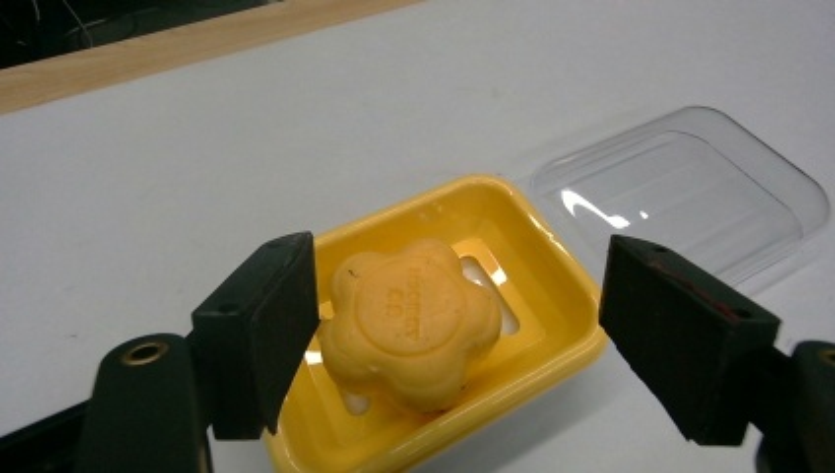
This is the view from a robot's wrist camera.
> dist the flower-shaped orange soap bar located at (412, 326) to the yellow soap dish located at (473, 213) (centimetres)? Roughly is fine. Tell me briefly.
Around 8 cm, point to point.
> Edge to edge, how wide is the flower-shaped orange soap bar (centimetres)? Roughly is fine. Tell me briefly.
Maybe 6 cm.
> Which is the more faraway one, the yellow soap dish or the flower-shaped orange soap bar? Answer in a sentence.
The yellow soap dish is further.
